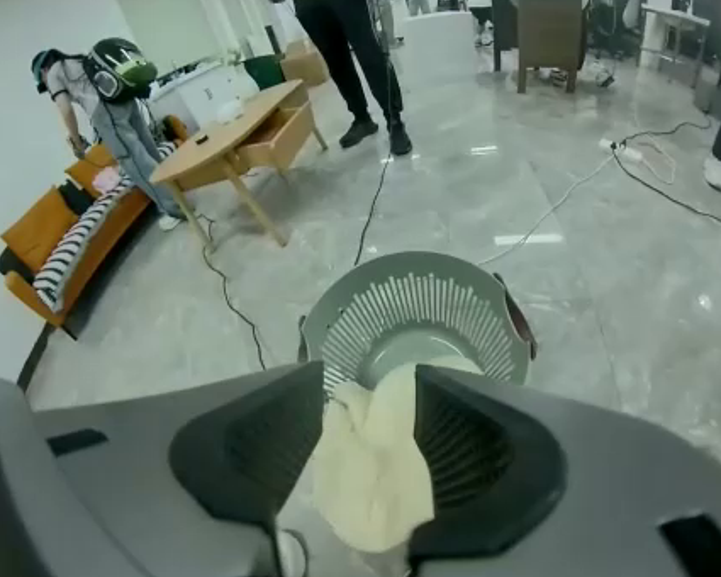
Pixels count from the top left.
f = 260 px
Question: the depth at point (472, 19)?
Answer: 1.54 m from the camera.

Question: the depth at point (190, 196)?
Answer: 1.67 m from the camera.

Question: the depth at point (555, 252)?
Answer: 0.67 m from the camera.

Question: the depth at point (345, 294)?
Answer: 0.48 m from the camera.

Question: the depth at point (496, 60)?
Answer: 1.59 m from the camera.

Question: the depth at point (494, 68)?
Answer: 1.66 m from the camera.

